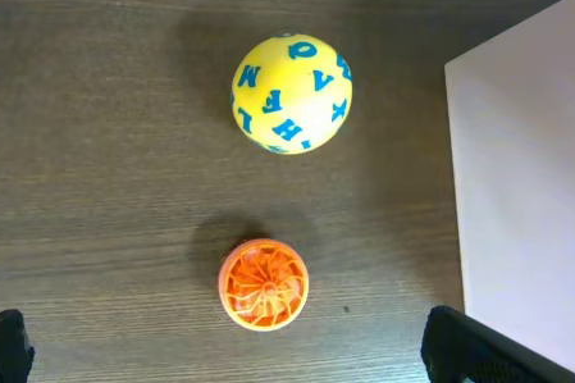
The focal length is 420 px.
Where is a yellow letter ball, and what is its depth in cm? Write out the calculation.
Pixel: (293, 74)
Edge pixels: (232, 94), (351, 94)
Apparent span = 351 - 232 = 119 px
Actual span: about 6.2 cm
Depth = focal length * actual span / apparent span = 420 * 6.2 / 119 = 21.9 cm
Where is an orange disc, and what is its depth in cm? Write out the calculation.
Pixel: (264, 274)
Edge pixels: (263, 238), (263, 331)
Apparent span = 331 - 238 = 93 px
Actual span: about 5.2 cm
Depth = focal length * actual span / apparent span = 420 * 5.2 / 93 = 23.5 cm
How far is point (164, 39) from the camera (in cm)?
26.4
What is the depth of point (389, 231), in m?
0.272
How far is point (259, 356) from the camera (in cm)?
25.7
